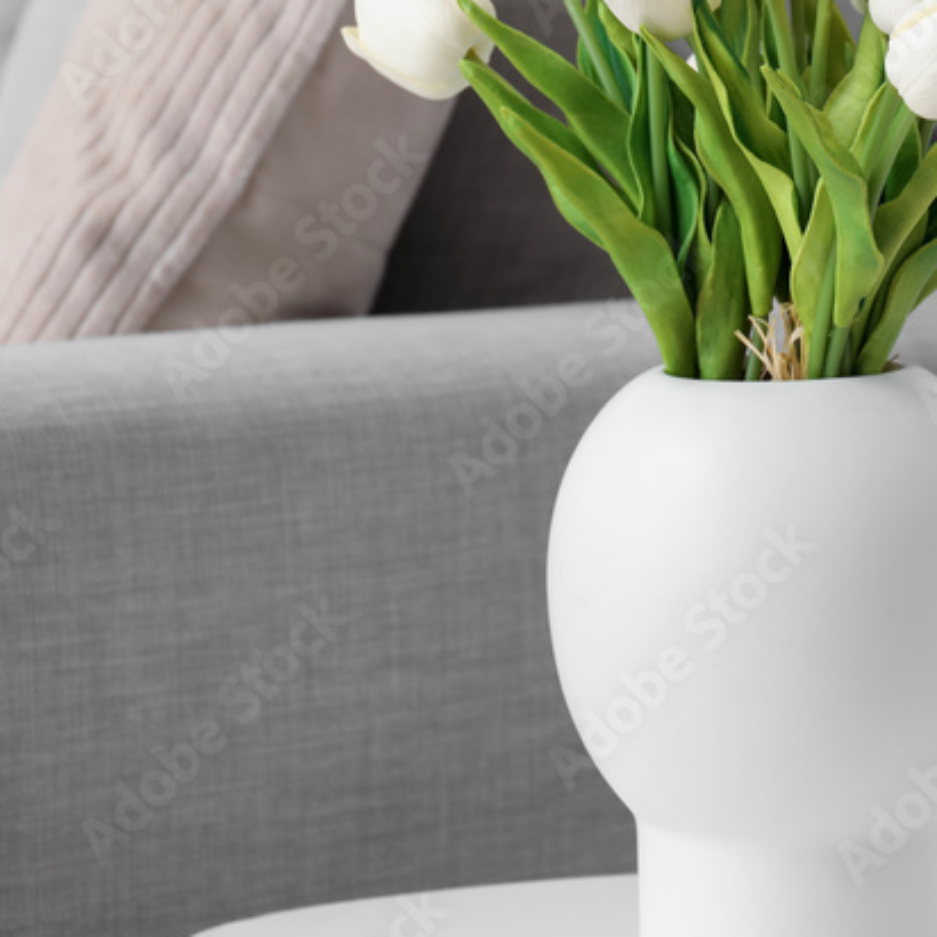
the sofa cushion at (242, 67) to the white ceramic vase at (788, 674) dist (m): 0.58
